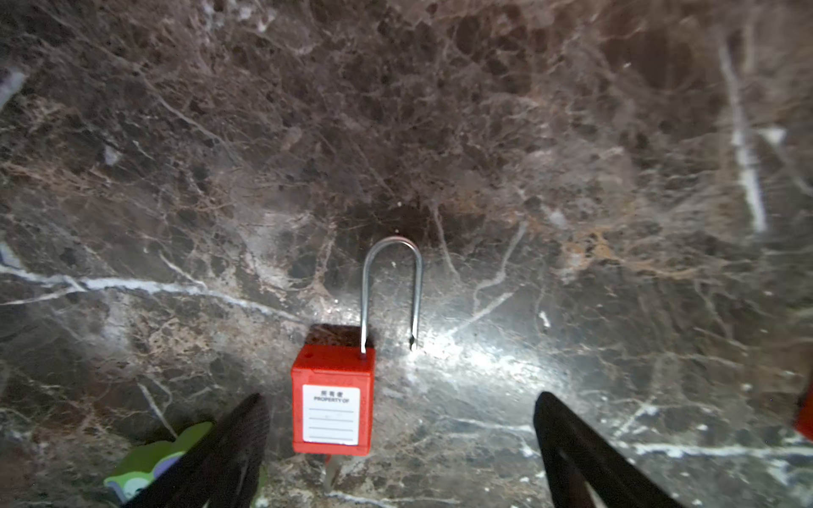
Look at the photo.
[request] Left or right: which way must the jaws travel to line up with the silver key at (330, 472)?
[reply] Left, judging by the image.
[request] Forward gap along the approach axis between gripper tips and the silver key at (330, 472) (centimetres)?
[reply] 3.5cm from the fingertips.
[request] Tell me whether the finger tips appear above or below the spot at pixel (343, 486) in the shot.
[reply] In the shot, the finger tips are above the spot at pixel (343, 486).
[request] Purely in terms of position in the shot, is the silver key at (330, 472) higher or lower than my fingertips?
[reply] In the shot, the silver key at (330, 472) appears lower than the fingertips.
